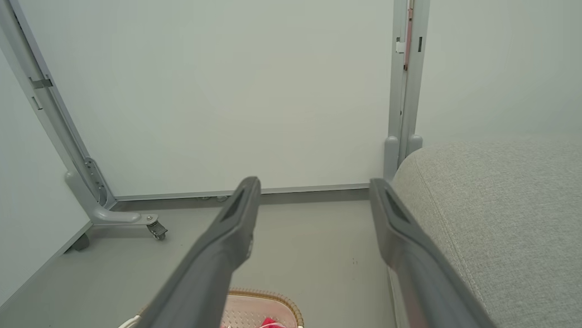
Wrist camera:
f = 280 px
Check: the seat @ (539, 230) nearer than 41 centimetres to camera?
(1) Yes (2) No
(1)
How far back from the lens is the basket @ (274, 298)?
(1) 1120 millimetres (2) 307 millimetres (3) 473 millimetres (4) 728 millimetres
(3)
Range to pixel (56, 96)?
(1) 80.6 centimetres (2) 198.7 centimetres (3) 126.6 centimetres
(1)
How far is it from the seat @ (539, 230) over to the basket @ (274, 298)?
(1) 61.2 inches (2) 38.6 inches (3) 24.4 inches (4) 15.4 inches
(4)
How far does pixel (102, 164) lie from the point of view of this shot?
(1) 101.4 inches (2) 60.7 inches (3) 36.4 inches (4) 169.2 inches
(3)
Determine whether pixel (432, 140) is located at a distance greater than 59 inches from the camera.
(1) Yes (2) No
(2)
